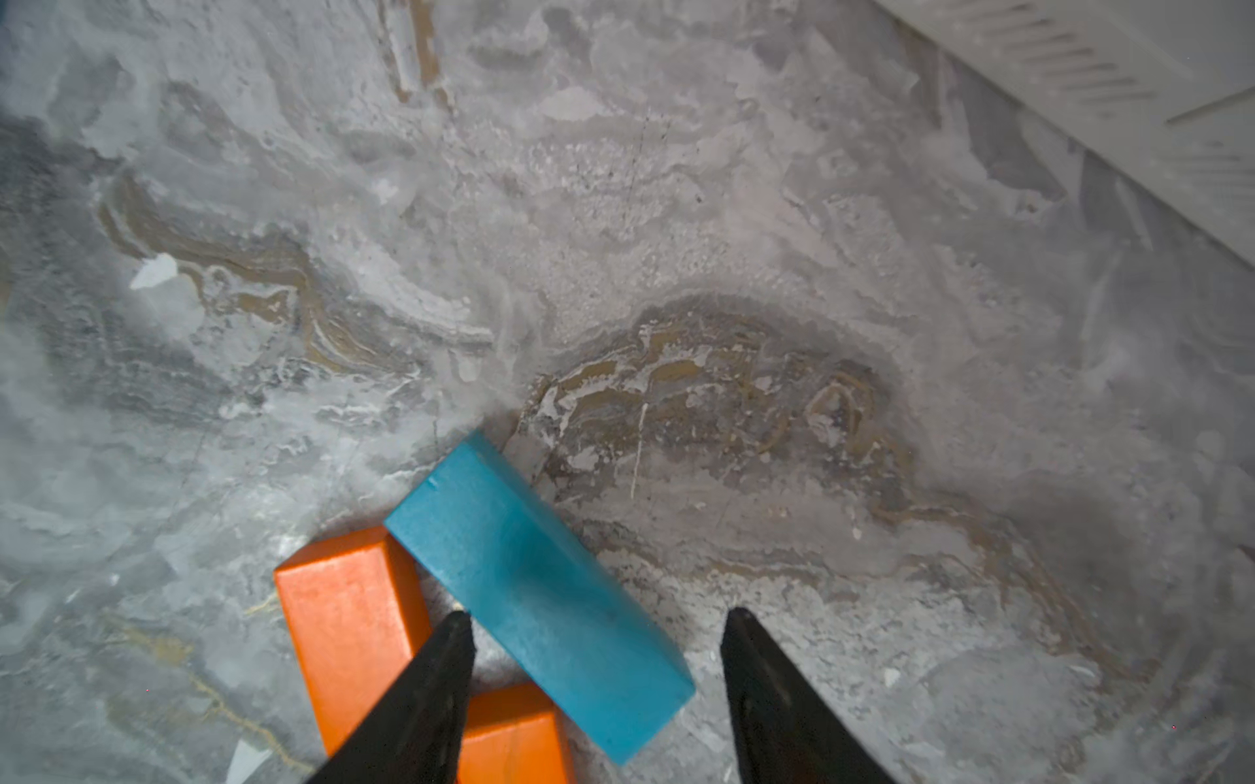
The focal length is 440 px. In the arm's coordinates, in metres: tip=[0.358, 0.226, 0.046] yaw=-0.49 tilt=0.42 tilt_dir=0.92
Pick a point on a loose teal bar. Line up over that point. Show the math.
Loose teal bar: pixel (537, 589)
Spot straight below the gripper: (599, 586)
Offset right in the picture ≈ -0.016 m
Offset up in the picture ≈ 0.000 m
Picture right, in the arm's axes = (cos(yaw), sin(yaw)) = (cos(-0.49), sin(-0.49)) = (0.882, -0.471)
Picture up, in the arm's axes = (-sin(yaw), cos(yaw)) = (0.471, 0.882)
Move = offset right · picture right + offset up · picture up = -0.016 · (0.882, -0.471) + 0.000 · (0.471, 0.882) = (-0.014, 0.008) m
Target = tip + move = (0.358, 0.226) + (-0.014, 0.008) = (0.344, 0.234) m
Length of the move = √((-0.014)² + 0.008²) = 0.016 m
Already lined up (within 0.02 m)? 0.016 < 0.02, so yes
